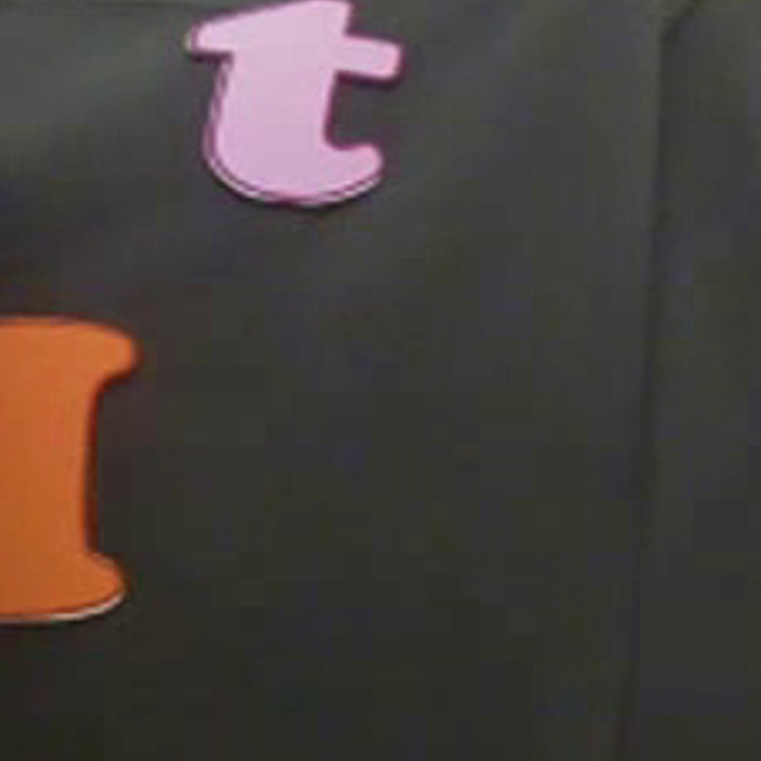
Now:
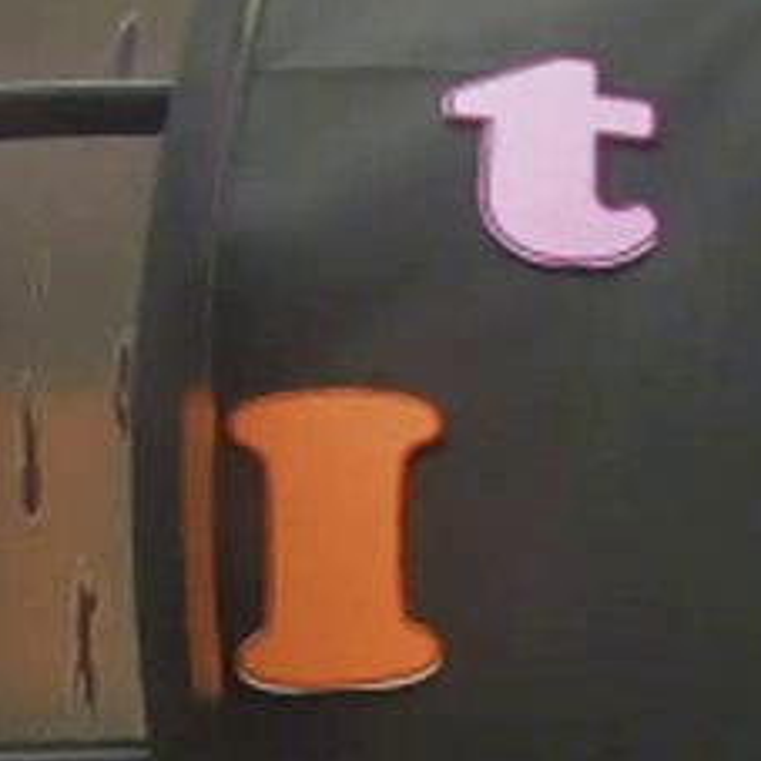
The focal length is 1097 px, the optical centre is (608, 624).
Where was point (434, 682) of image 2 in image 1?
[113, 614]
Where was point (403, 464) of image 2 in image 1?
[95, 395]
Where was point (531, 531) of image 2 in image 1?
[223, 467]
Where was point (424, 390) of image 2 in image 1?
[123, 322]
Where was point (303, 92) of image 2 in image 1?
[52, 22]
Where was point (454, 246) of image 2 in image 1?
[174, 179]
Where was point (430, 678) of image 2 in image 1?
[110, 611]
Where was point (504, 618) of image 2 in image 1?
[186, 553]
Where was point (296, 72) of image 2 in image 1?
[50, 2]
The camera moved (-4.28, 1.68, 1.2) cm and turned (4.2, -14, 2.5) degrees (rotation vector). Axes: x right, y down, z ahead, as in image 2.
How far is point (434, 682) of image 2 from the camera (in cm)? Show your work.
In image 1: (113, 614)
Lens distortion: too large to triangulate
Estimated depth ≈ 96.3 cm
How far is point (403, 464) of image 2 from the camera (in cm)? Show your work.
In image 1: (95, 395)
Lens distortion: too large to triangulate
Estimated depth ≈ 94.3 cm
